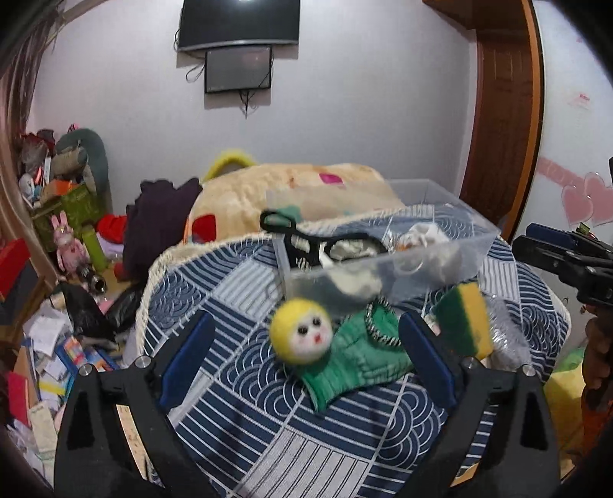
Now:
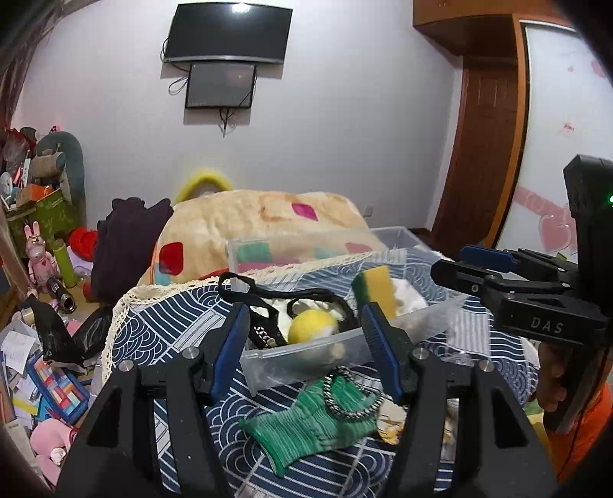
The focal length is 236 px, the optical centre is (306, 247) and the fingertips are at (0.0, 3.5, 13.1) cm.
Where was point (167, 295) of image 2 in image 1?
[205, 252]
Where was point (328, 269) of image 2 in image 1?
[361, 221]
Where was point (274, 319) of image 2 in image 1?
[315, 251]
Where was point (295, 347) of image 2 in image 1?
[336, 270]
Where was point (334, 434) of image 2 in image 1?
[376, 365]
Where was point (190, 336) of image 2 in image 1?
[228, 284]
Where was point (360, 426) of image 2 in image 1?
[402, 355]
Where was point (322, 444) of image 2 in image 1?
[365, 376]
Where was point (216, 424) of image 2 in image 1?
[255, 364]
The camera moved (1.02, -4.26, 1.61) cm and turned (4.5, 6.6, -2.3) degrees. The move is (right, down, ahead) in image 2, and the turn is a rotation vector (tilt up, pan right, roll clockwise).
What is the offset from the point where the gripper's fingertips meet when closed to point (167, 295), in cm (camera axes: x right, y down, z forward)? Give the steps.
In image 1: (205, 252)
Lens distortion: too large to triangulate
Depth ≈ 28.0 cm
Right of the camera ≈ -19.2 cm
Down from the camera ≈ 6.6 cm
Offset = (right, down, depth) - fingertips = (-19.2, 6.6, 28.0) - (0.0, 3.5, 13.1) = (-19.2, 3.1, 14.9) cm
Is that point where the fingertips would close? no
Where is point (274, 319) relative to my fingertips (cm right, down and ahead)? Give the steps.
In image 1: (315, 251)
Lens distortion: small
Without the rotation = (315, 251) rotated by (-4.5, -6.6, 2.3) degrees = (287, 269)
Shift in y = 269 - 319 = -50 px
Pixels from centre = 269 - 247 = 22 px
Depth = (focal length * move down - pixels from centre * move ahead) / shift = (236 * (-4.26) - 22 * 1.61) / (-50) = (-1005.36 - 35.42) / (-50) = -1040.78 / (-50) = 20.8 cm
Right of the camera ≈ -3.0 cm
Down from the camera ≈ 6.5 cm
Offset = (right, down, depth) - fingertips = (-3.0, 6.5, 20.8) - (0.0, 3.5, 13.1) = (-3.0, 3.0, 7.7) cm
Is that point where the fingertips would close? no
